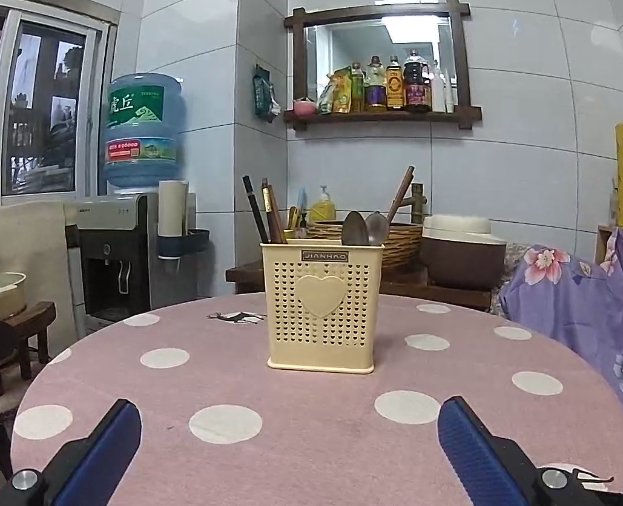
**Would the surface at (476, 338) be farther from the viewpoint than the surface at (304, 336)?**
yep

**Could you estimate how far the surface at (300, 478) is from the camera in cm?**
24.3

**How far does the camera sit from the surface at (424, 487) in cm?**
22.8

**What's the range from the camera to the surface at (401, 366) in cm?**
45.1

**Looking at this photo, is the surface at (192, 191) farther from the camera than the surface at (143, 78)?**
yep

